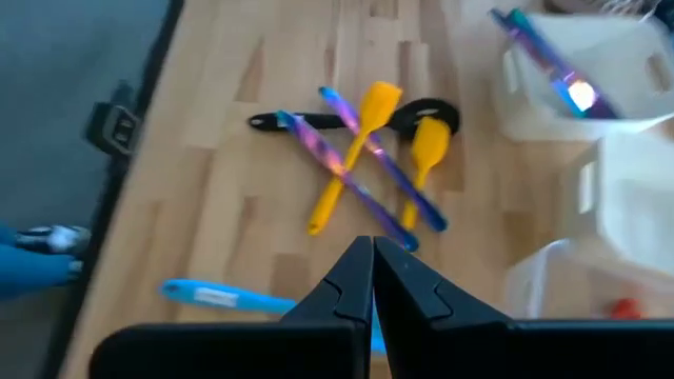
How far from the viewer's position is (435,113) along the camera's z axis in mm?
434

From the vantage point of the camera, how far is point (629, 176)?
0.411 metres

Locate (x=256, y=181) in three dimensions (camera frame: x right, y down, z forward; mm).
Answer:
(-104, -10, 406)

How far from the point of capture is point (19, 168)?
1278 millimetres

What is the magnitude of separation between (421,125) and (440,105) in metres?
0.035

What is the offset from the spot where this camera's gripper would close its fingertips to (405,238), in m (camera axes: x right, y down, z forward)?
(0.058, 0.035, 0.269)

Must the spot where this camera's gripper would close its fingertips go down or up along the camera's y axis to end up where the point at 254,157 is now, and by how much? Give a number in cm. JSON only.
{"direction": "up", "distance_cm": 5.8}

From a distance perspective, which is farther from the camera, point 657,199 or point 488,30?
point 488,30

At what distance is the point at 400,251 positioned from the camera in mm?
92

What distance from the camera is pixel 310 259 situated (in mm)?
377

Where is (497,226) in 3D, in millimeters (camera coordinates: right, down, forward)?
(182, 44, 405)

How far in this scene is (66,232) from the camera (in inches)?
44.50

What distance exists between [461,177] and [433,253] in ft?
0.345

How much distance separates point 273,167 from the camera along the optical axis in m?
0.414

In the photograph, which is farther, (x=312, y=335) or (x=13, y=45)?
(x=13, y=45)

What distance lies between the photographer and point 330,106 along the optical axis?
0.450 meters

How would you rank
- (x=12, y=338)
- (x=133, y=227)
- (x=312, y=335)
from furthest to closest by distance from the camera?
1. (x=12, y=338)
2. (x=133, y=227)
3. (x=312, y=335)

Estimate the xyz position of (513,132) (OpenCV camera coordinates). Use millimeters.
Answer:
(217, -74, 437)

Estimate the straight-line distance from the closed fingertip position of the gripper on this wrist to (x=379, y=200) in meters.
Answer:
0.300

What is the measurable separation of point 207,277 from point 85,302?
0.123 meters

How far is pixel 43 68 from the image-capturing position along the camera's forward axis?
1.437 m

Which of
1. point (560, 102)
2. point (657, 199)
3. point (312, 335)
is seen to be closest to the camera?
point (312, 335)

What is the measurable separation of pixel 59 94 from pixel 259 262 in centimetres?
156.7

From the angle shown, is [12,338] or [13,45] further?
[13,45]

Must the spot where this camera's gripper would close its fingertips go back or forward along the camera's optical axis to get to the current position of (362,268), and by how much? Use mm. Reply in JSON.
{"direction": "back", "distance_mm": 29}

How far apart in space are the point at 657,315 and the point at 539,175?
0.194m

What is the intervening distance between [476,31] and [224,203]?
443 mm
